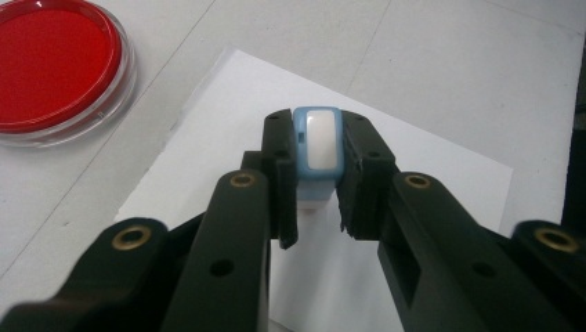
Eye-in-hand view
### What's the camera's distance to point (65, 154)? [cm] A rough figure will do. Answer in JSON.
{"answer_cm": 13}

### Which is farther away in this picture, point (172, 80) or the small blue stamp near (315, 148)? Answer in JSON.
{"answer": "point (172, 80)"}

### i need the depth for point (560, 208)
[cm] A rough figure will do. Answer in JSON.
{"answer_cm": 13}

